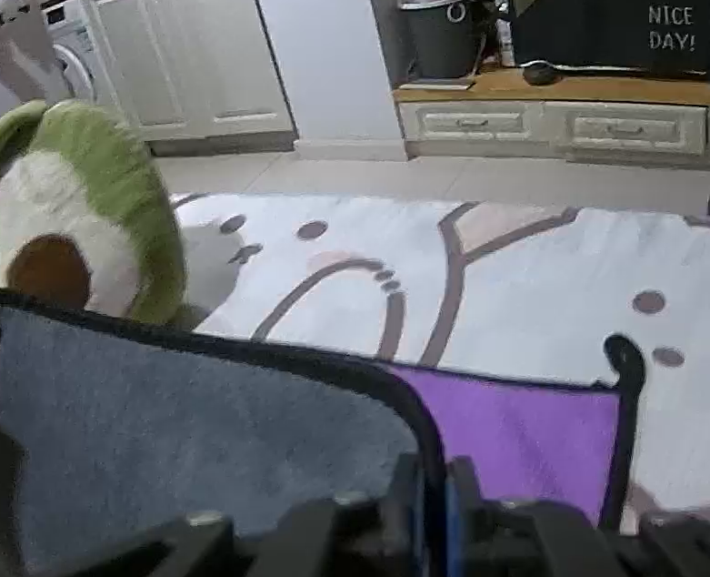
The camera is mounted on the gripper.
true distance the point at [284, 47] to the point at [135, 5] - 0.72 m.
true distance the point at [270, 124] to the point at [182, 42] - 0.49 m.
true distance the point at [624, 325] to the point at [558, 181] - 1.69 m.
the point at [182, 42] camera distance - 2.46 m.
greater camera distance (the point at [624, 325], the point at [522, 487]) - The point at [624, 325].
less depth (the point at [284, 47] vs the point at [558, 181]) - The point at [558, 181].
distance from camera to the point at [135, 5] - 2.43 m.
